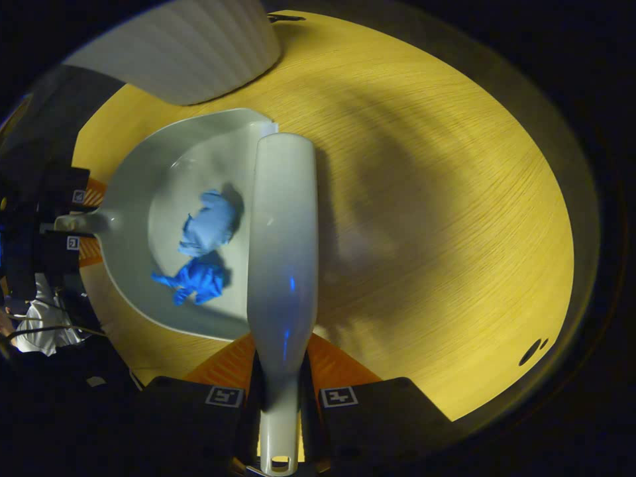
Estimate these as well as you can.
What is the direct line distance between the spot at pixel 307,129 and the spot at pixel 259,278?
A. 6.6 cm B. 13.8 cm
B
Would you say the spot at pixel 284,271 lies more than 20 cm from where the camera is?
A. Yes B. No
B
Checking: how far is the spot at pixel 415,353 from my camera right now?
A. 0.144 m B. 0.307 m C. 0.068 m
A
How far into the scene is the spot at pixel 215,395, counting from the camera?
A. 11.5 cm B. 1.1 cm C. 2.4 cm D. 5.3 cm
D
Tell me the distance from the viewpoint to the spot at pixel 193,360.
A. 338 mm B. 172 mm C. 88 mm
B
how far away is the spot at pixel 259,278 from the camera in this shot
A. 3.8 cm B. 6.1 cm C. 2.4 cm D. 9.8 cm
D
